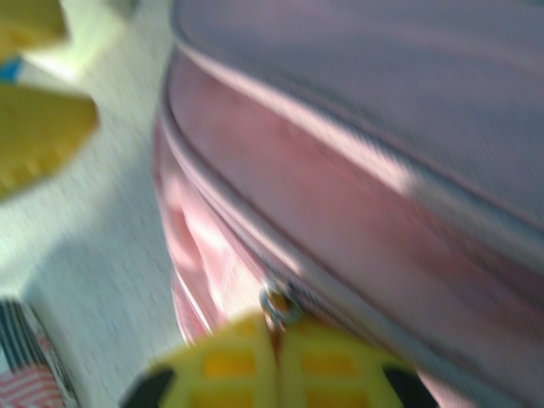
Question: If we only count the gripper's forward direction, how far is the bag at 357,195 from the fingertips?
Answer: Something like 11 mm.

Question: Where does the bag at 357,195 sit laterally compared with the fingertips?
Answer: Estimate: 20 mm right.

